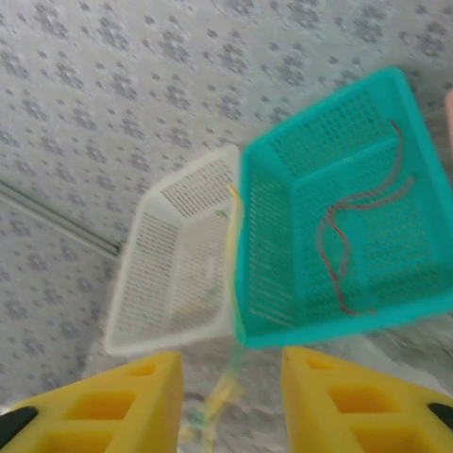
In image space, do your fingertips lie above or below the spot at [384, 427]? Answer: Above.
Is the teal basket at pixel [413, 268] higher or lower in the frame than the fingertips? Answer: Higher.
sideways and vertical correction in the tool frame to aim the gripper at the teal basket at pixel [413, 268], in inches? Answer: Right by 8.8 in; down by 6.4 in.
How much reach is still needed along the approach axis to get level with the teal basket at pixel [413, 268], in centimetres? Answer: 30.8 cm.
